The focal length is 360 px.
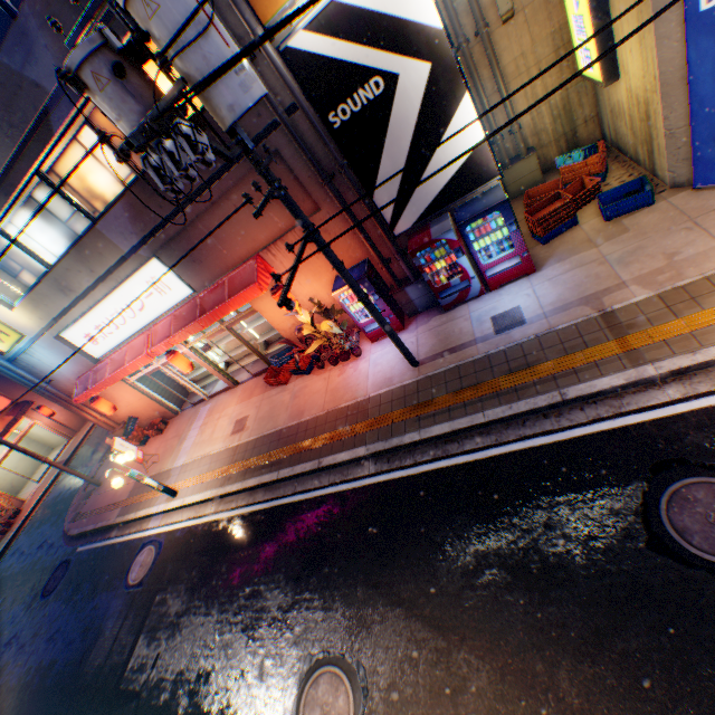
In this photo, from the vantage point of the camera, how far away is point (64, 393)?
1502 cm

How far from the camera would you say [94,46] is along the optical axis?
14.2 ft

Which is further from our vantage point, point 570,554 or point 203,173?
point 203,173

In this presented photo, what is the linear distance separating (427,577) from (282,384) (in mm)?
7835

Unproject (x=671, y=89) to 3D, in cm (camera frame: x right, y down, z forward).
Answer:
(579, -492, 658)

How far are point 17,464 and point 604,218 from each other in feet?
111

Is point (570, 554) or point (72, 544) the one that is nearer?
point (570, 554)

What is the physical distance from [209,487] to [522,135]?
45.9 ft

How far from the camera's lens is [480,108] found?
10.0 metres

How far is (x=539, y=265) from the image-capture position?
8711 millimetres

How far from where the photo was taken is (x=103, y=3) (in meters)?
4.59

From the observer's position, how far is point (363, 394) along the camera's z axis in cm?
945

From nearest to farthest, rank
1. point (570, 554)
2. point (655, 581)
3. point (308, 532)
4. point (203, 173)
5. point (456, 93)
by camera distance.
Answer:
point (655, 581), point (570, 554), point (456, 93), point (308, 532), point (203, 173)

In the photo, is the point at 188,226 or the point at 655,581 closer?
the point at 655,581

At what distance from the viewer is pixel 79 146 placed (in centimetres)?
926

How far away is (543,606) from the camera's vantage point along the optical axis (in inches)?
189

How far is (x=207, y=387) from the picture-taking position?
16.1 m

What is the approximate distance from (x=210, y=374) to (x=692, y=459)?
1630 centimetres

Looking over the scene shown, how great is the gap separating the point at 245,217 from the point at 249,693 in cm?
1022

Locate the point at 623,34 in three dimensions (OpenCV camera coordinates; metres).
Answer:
(5.25, -6.37, 7.04)

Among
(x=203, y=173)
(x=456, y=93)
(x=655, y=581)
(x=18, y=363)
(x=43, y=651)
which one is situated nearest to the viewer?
(x=655, y=581)

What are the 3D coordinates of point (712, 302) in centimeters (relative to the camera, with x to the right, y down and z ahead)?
(578, -90, 582)

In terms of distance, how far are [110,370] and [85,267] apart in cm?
398
